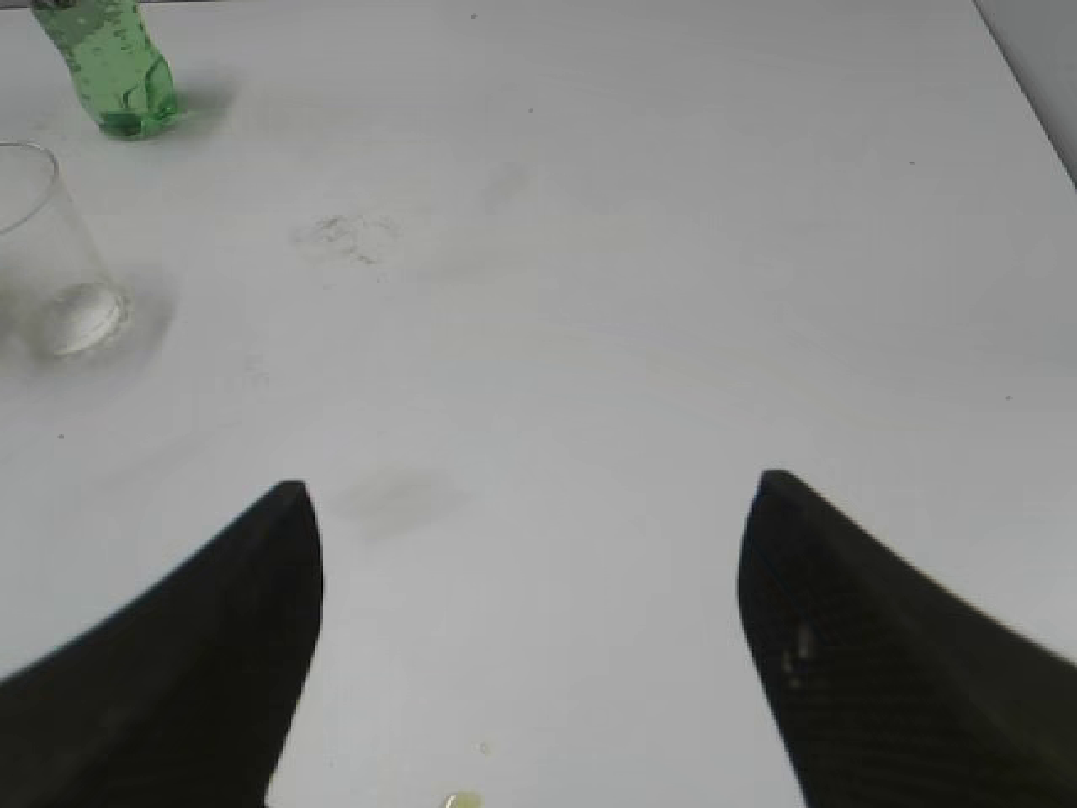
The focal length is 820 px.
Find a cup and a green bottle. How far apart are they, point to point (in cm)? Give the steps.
Cup: pixel (61, 302), depth ≈ 41.8 cm
Green bottle: pixel (122, 74), depth ≈ 52.5 cm
Difference in the image plane ≈ 15.4 cm
Depth difference = 52.5 - 41.8 = 10.7 cm
Total distance = sqrt(difference in the image plane^2 + depth difference^2) = sqrt(15.4^2 + 10.7^2) = 18.8 cm
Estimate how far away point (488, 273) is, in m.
0.46
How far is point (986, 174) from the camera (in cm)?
49.4
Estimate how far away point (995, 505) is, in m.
0.36
